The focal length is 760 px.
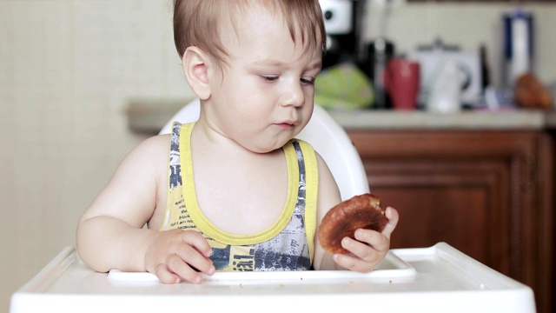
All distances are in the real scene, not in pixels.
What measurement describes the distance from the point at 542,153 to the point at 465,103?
1.02ft

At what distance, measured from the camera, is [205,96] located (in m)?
1.06

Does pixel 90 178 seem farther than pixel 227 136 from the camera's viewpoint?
Yes

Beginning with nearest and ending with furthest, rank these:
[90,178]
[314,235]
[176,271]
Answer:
[176,271], [314,235], [90,178]

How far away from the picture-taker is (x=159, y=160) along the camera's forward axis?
1019 mm

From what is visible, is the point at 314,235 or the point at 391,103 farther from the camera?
the point at 391,103

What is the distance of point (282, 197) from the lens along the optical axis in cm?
106

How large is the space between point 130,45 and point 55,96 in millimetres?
303

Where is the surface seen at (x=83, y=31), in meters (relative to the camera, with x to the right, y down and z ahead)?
(-0.65, -0.42, 2.54)

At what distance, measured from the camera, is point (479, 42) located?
2676 millimetres

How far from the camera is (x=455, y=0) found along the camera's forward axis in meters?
2.65

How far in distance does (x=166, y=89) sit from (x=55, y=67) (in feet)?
1.22

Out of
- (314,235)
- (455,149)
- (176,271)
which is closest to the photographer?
(176,271)

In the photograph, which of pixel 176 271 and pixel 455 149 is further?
pixel 455 149

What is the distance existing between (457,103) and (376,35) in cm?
46

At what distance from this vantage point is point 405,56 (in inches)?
101

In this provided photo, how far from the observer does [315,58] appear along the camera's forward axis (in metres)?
0.98

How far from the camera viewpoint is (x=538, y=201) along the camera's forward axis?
89.1 inches

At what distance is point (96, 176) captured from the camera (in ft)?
8.48

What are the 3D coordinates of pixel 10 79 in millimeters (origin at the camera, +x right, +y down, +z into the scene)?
(-888, -256, 2541)

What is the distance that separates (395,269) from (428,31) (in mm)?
1872

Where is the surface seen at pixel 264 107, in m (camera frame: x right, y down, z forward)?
(-0.02, -0.06, 0.98)

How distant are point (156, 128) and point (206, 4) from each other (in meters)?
1.27
